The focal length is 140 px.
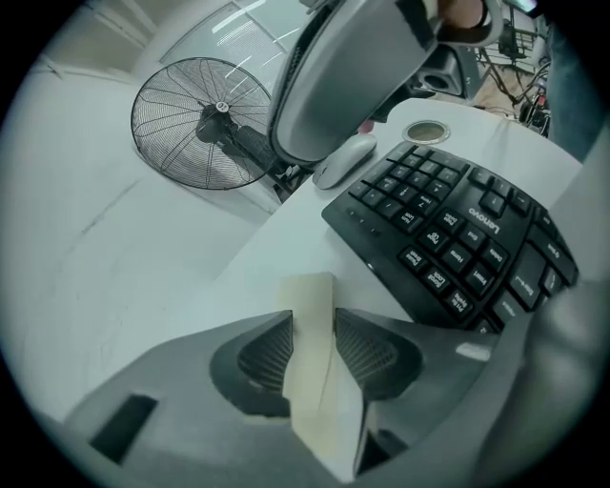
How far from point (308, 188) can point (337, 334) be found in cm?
20.5

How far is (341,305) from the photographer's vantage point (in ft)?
0.38

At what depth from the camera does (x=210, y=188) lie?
50.0 cm

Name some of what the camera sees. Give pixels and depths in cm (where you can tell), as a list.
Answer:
- glasses case (315,315)
- white table (256,257): 23.2 cm

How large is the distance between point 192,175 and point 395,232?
2.244 ft

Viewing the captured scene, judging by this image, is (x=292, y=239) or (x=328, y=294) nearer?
(x=328, y=294)

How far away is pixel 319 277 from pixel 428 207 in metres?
0.11

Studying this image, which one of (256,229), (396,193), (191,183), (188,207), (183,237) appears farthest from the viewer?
(256,229)

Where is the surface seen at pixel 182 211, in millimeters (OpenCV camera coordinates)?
(-396, -99, 365)

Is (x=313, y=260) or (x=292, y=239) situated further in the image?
(x=292, y=239)

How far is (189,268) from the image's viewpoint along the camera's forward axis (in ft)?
0.92

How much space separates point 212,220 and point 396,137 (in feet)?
1.85

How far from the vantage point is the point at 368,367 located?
0.08m

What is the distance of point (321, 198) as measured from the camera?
0.636ft

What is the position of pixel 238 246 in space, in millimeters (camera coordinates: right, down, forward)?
(-255, 15, 499)

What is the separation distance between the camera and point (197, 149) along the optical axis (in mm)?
485

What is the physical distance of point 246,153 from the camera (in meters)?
0.70

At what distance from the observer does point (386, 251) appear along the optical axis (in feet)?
0.32
